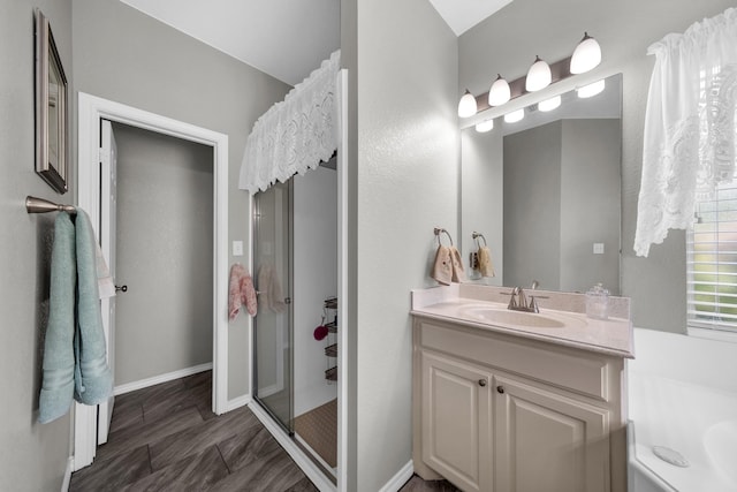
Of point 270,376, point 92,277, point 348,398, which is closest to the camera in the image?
point 92,277

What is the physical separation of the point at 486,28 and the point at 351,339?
2084 mm

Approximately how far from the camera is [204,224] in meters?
2.76

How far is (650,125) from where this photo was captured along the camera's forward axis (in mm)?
1183

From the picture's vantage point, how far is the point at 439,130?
68.5 inches

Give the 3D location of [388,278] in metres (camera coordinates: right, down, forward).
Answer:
(0.10, 0.16, 1.35)

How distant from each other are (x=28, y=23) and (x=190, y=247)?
6.93 feet

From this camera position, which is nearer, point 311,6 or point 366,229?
point 366,229

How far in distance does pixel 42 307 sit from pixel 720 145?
244 centimetres

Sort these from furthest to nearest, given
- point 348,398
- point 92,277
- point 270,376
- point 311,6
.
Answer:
point 270,376 > point 311,6 > point 348,398 > point 92,277

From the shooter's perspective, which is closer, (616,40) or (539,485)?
(539,485)

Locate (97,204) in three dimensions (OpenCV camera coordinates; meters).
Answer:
(-1.57, -0.24, 1.58)

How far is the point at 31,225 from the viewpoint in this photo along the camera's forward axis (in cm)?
86

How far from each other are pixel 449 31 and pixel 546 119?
911 mm

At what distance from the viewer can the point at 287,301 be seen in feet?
6.33

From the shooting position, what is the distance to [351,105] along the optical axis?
49.0 inches

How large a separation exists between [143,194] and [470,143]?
2.77m

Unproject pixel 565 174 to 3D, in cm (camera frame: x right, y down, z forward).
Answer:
(107, -39, 147)

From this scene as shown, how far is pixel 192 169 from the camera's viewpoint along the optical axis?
268cm

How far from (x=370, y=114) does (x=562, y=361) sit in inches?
50.1

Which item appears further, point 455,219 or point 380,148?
point 455,219

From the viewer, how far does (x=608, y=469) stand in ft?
2.94

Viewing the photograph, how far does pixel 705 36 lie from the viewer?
1.05m
